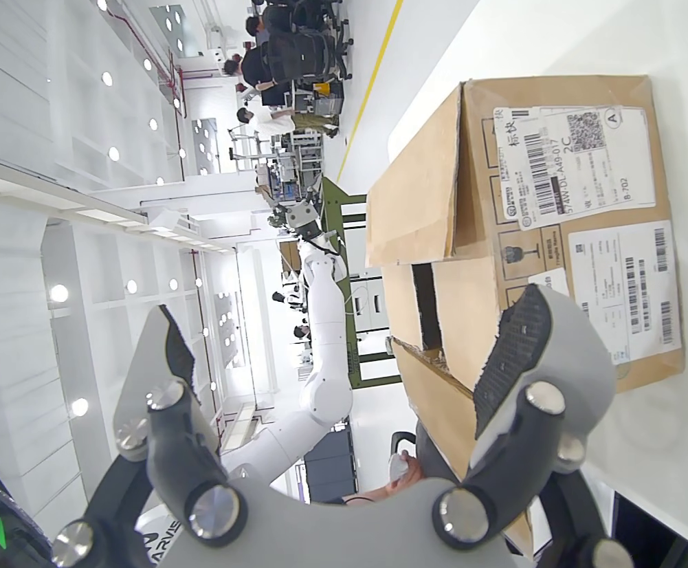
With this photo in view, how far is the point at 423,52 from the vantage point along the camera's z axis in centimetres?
178.8

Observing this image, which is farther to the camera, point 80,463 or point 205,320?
point 205,320

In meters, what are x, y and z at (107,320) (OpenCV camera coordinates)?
(-3.923, 0.605, 5.334)

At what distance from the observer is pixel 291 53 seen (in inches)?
140.30

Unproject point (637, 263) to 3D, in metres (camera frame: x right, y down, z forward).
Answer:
(0.220, -0.016, 0.229)

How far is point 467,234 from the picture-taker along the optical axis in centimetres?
24.1

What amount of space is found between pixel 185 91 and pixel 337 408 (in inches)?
307.39

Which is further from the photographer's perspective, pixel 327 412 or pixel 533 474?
pixel 327 412

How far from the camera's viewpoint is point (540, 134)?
0.702 ft

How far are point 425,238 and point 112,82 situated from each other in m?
7.202

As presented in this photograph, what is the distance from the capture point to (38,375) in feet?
13.530

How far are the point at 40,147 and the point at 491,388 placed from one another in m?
5.894

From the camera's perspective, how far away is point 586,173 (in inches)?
8.67

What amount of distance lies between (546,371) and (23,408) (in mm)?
5755

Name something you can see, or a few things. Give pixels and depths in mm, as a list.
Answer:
- box (542,226): 218 mm

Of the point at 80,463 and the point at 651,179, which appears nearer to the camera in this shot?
the point at 651,179

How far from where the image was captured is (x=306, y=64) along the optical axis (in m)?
3.609

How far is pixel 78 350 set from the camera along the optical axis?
4704 millimetres
